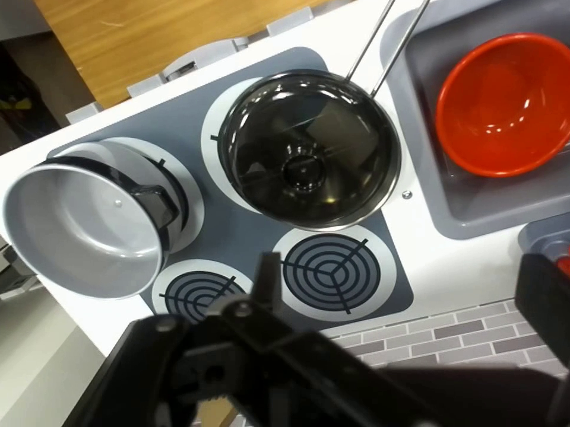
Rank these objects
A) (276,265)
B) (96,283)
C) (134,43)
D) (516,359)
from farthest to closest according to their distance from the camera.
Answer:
(134,43) > (96,283) > (516,359) > (276,265)

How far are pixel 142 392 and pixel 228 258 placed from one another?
1.073ft

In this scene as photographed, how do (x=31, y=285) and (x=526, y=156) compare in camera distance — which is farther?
(x=31, y=285)

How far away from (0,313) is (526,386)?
3.487 ft

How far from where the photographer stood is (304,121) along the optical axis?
29.6 cm

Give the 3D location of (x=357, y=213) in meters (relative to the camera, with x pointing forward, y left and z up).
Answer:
(0.338, -0.057, 0.000)

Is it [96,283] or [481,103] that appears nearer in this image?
[481,103]

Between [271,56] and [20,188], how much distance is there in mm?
216

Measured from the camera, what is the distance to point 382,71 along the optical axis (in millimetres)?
299

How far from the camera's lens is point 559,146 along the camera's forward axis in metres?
0.329

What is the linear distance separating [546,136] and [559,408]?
33.1 centimetres

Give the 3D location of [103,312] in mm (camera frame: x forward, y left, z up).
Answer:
(467, 187, -103)

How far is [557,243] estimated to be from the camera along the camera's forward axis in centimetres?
31.9

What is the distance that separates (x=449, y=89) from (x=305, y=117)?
117mm

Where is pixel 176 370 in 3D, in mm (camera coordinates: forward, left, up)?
(97, 23, -34)

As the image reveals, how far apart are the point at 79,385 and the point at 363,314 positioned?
0.484 m

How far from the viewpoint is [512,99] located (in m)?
0.357

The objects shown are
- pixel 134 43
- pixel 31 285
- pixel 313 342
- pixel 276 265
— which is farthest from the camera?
pixel 31 285

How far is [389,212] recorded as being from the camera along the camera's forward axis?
1.181 feet

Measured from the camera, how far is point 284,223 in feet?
1.159

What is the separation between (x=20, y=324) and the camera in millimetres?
823

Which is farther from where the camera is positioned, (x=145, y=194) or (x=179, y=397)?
(x=145, y=194)

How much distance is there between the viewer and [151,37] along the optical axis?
846mm
